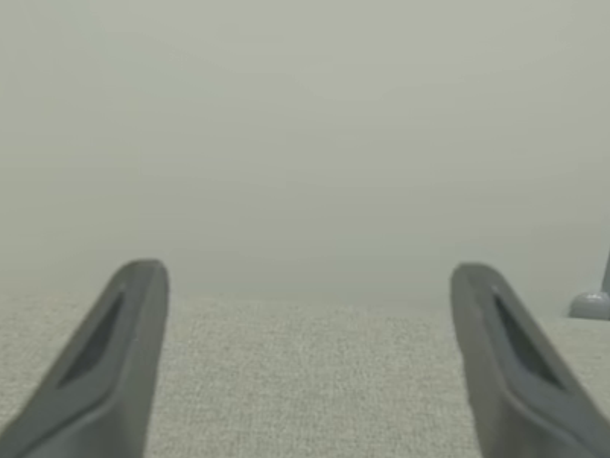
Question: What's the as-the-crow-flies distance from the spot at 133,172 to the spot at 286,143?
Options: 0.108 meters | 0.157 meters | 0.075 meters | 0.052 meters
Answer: 0.157 meters

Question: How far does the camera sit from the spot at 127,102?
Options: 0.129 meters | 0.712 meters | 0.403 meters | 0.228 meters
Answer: 0.712 meters

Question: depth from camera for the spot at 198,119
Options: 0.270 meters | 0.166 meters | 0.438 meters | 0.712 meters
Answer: 0.712 meters

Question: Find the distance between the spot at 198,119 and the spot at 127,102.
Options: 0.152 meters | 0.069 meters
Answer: 0.069 meters

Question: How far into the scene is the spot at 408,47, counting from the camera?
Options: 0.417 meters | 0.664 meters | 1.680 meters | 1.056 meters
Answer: 0.664 meters

